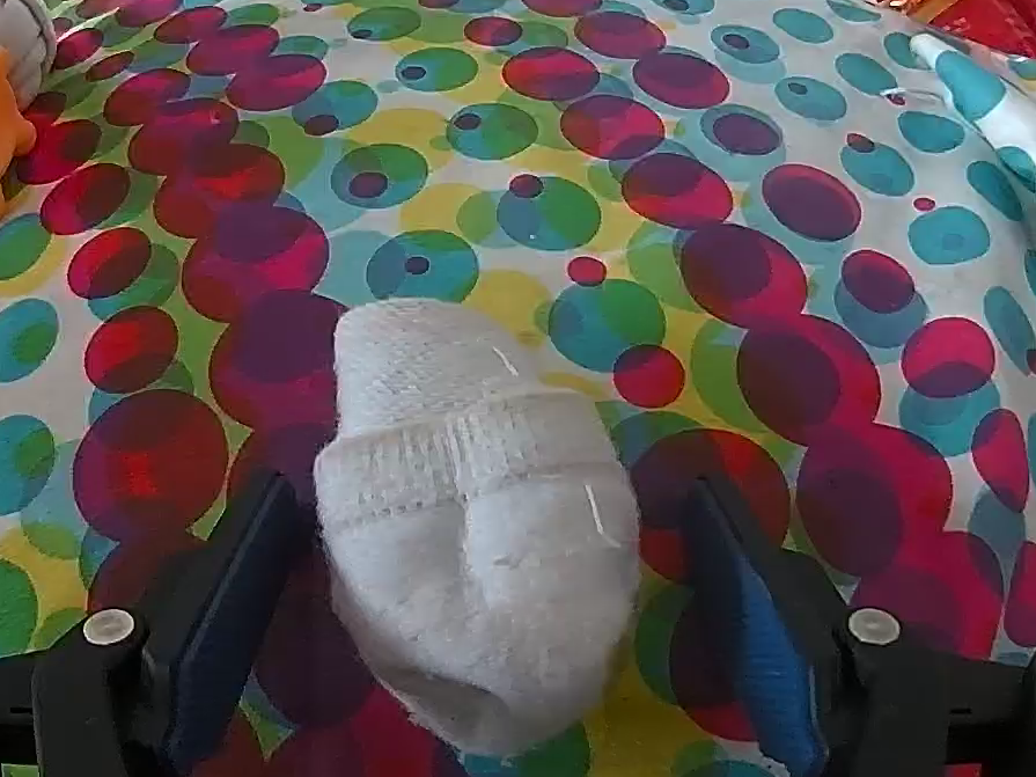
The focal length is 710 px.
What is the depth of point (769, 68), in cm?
21.3
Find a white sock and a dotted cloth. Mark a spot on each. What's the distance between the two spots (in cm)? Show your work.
White sock: pixel (475, 497), depth ≈ 9.1 cm
Dotted cloth: pixel (712, 183), depth ≈ 17.8 cm
Offset in the image plane ≈ 8.3 cm
Depth offset = 17.8 - 9.1 = 8.7 cm
Total distance = √(offset in the image plane² + depth offset²) = √(8.3² + 8.7²) = 12.0 cm
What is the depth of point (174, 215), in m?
0.171
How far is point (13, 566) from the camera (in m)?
0.113
